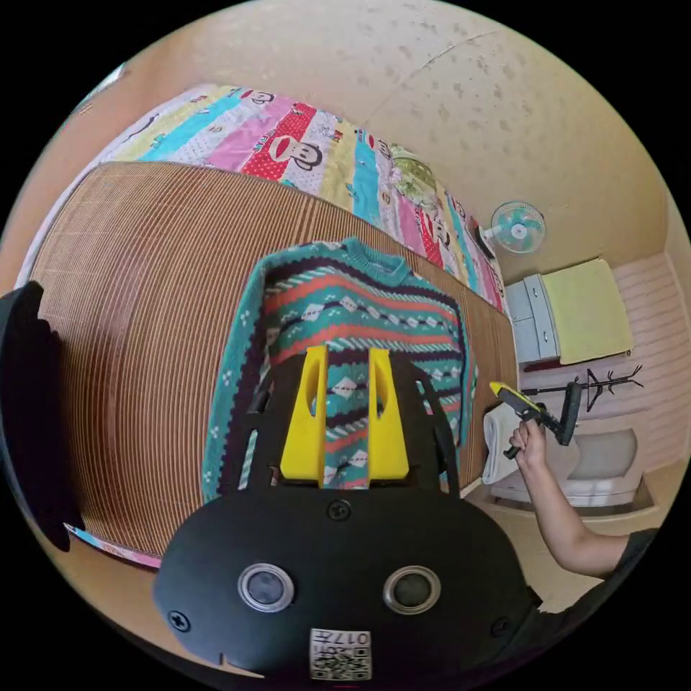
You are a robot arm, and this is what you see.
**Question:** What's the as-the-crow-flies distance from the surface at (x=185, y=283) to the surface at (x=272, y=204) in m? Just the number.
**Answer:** 0.238

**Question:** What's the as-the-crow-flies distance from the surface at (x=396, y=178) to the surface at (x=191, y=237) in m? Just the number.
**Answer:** 0.761

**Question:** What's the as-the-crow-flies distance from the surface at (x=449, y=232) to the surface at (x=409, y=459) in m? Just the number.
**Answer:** 0.991

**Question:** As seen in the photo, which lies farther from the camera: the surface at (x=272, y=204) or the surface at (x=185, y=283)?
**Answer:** surface at (x=272, y=204)

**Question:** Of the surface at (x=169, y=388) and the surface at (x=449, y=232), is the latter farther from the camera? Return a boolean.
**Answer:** true

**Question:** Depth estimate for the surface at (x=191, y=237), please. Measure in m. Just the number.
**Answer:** 0.240

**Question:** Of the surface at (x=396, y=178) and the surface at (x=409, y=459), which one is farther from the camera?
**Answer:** surface at (x=396, y=178)

